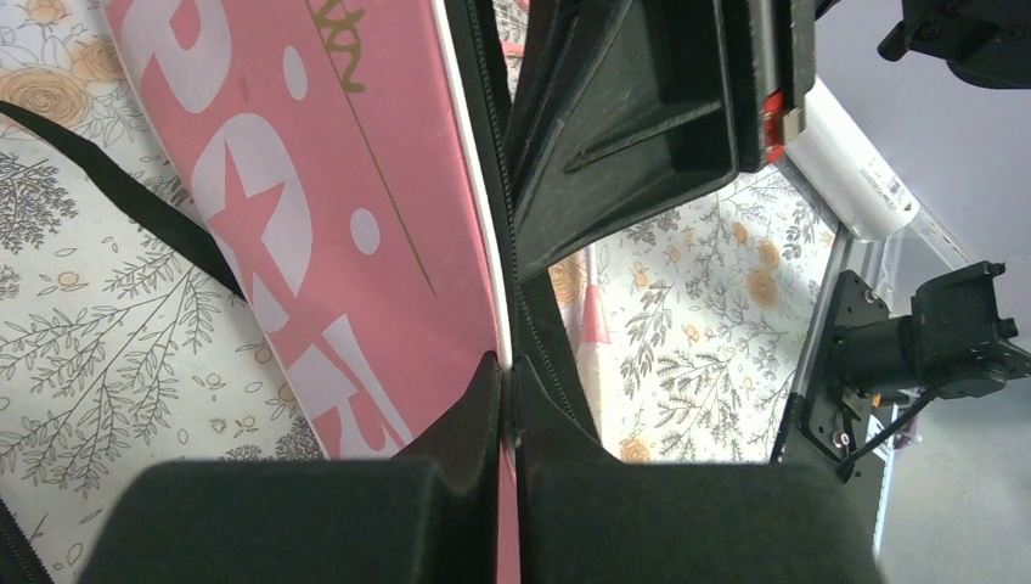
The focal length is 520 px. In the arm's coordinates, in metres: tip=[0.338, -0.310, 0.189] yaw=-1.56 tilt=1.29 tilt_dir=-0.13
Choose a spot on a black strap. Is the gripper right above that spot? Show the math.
Black strap: at (134, 200)
Going straight down, the gripper lands at: (376, 437)
Offset right in the picture ≈ -0.143 m
Offset up in the picture ≈ 0.113 m
Picture right, in the arm's axes = (cos(yaw), sin(yaw)) = (cos(-1.56), sin(-1.56)) = (0.011, -1.000)
Picture up, in the arm's axes = (-sin(yaw), cos(yaw)) = (1.000, 0.011)
Move = offset right * picture right + offset up * picture up = -0.143 * (0.011, -1.000) + 0.113 * (1.000, 0.011) = (0.111, 0.144) m
New position = tip + move = (0.338, -0.310) + (0.111, 0.144) = (0.449, -0.166) m
Distance to move = sqrt(0.111^2 + 0.144^2) = 0.182 m
Lined up (within 0.02 m)? 0.182 >= 0.02, so no
